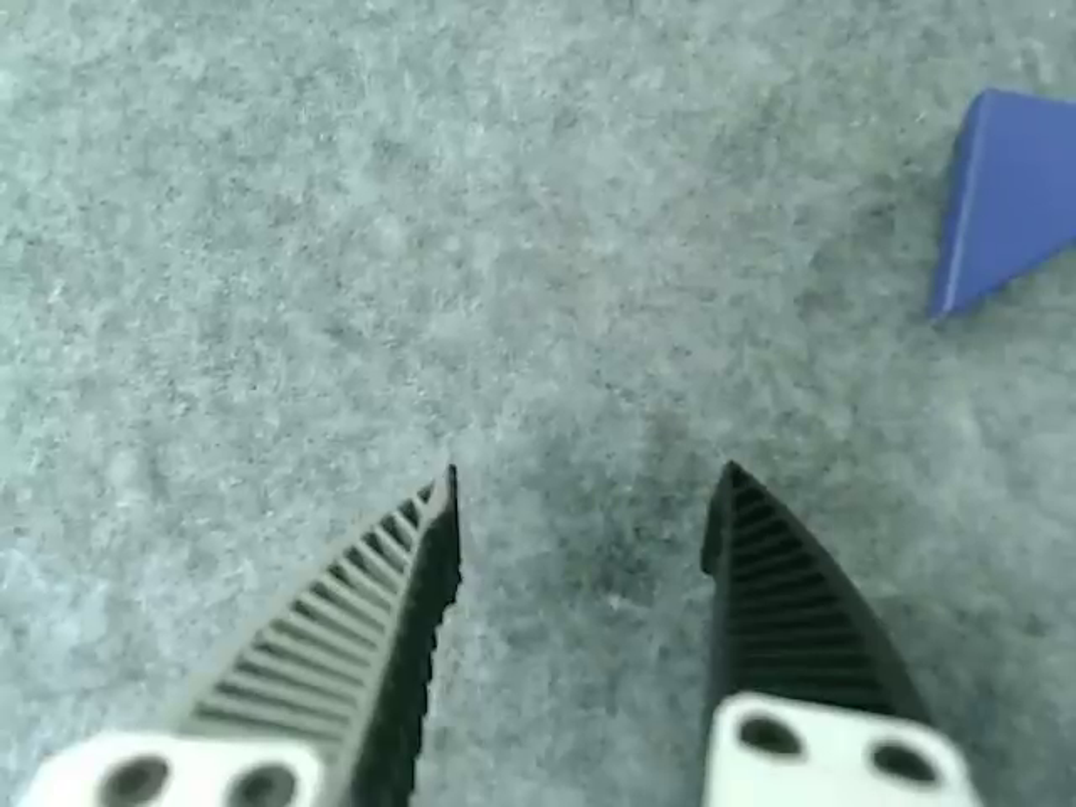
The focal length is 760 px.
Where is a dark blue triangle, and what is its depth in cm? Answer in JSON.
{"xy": [1001, 192], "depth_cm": 14.7}
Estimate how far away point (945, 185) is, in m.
0.156
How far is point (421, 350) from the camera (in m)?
0.163
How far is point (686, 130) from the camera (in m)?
0.165
